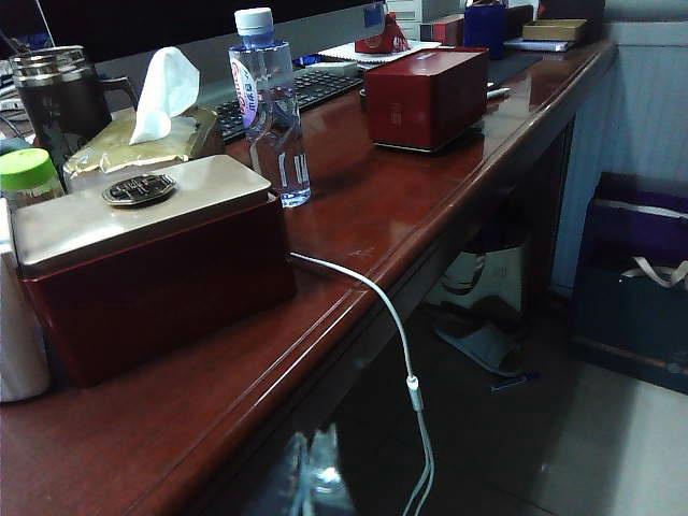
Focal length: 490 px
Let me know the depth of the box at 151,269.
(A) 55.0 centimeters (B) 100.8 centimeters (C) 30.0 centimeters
C
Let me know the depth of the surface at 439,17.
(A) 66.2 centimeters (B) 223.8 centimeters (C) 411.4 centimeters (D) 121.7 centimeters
D
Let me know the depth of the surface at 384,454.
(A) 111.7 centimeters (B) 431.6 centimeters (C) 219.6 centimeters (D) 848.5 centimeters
A
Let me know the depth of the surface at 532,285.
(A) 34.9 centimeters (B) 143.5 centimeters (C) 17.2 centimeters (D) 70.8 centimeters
B
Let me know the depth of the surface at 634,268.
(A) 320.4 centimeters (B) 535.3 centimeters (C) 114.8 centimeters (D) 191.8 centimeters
C
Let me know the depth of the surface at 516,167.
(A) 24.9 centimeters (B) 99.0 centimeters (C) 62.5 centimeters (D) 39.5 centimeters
C
